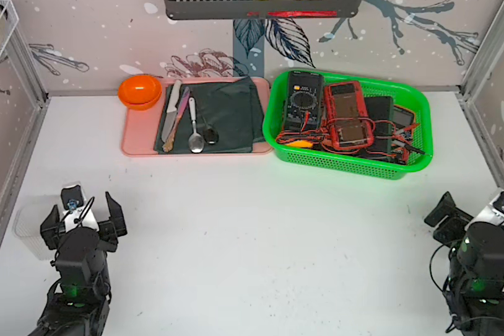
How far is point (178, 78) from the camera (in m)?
1.24
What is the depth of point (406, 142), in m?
1.02
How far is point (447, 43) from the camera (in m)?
1.20
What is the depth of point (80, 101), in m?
1.23
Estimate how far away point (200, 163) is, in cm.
109.7
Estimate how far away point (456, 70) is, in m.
1.24
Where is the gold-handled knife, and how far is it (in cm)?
(171, 116), 117.0 cm
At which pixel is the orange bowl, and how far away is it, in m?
(137, 92), 1.179 m
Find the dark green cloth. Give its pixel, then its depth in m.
(231, 107), 1.183 m
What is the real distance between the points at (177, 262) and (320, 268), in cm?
29.2
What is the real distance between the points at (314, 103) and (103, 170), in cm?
52.2
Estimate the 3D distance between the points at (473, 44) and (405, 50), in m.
0.18
